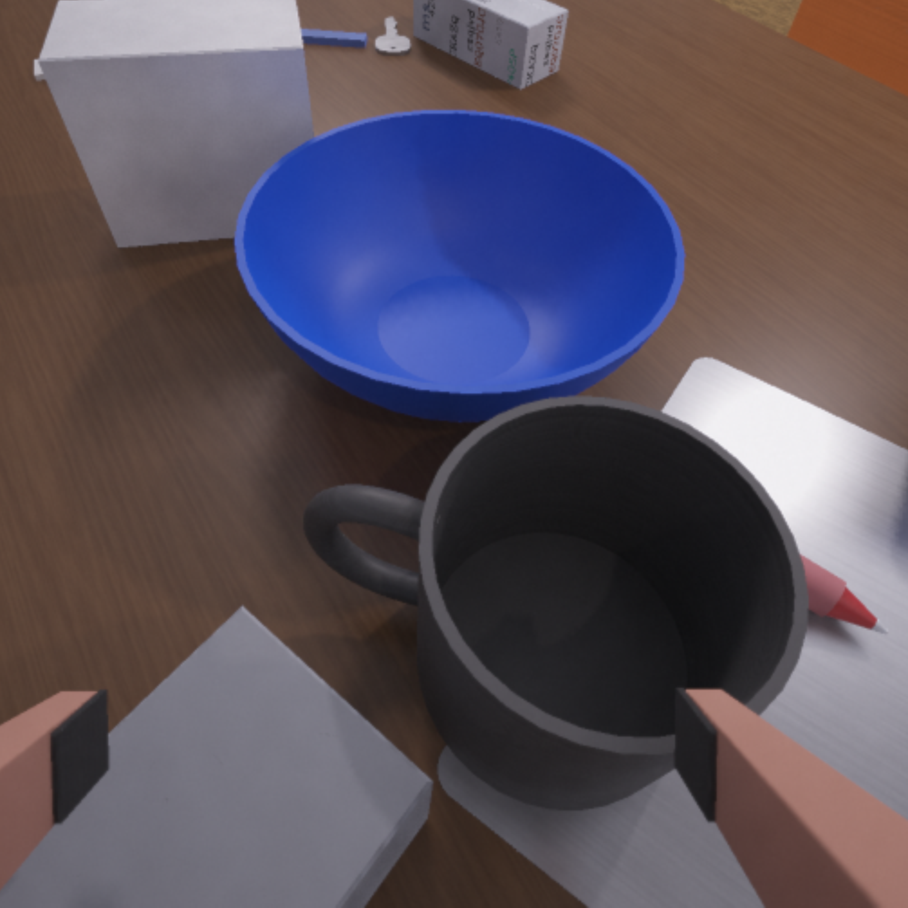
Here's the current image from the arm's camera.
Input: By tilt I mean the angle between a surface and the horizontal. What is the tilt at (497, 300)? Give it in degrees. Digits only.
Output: 0
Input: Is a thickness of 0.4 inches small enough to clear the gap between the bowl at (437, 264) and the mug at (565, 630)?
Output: yes
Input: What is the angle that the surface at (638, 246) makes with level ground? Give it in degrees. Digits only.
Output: 66
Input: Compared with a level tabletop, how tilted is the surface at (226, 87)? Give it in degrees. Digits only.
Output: 90
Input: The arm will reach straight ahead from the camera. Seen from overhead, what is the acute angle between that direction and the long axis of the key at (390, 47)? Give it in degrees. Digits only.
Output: 9
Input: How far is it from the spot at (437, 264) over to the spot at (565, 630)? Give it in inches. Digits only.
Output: 7.3
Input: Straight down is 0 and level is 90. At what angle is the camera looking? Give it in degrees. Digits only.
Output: 35
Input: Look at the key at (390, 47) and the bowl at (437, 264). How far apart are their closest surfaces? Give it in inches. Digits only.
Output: 7.6
